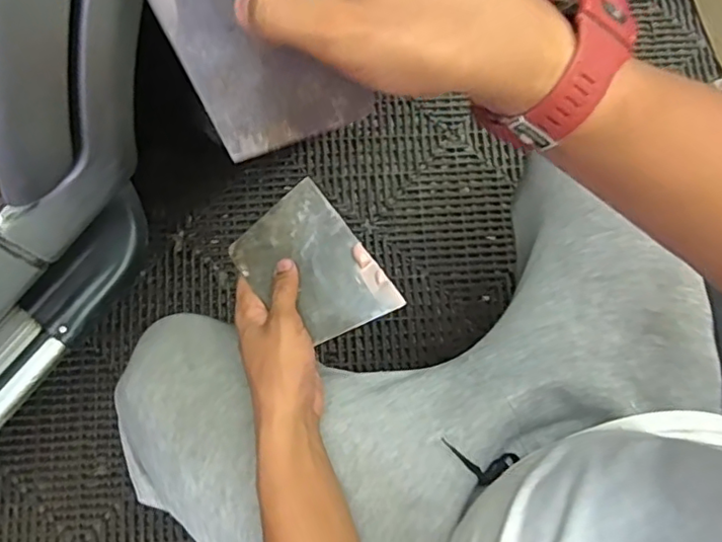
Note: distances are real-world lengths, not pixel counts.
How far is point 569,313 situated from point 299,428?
0.27m

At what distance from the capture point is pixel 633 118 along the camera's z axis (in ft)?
0.87

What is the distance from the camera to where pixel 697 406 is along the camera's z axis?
54.5 cm

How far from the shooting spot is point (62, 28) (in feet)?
0.98

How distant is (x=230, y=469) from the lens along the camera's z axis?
0.49m

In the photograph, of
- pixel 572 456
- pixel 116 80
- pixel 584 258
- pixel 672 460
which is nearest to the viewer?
pixel 116 80

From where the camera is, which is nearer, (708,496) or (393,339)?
(708,496)

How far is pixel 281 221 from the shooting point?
53.7 centimetres

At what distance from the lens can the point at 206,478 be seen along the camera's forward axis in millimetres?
496

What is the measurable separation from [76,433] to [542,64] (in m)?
0.81

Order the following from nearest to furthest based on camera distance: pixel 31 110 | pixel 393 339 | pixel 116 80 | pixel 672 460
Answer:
1. pixel 31 110
2. pixel 116 80
3. pixel 672 460
4. pixel 393 339

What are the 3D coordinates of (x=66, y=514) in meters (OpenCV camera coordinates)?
(-0.406, 0.334, 0.816)

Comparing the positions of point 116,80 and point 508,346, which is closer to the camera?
point 116,80

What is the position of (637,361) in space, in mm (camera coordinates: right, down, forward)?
(238, 77, 555)

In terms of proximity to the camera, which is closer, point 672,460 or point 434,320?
point 672,460

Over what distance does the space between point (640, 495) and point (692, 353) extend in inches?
7.51

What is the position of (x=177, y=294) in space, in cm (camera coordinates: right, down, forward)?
(-27.3, 3.4, 88.2)

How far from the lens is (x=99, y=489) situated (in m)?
0.83

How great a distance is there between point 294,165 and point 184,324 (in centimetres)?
45.2

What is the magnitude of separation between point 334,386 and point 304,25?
1.219 ft

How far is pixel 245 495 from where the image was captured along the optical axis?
48.9cm

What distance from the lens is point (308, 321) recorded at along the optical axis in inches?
19.94

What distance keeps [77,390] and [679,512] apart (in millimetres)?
749
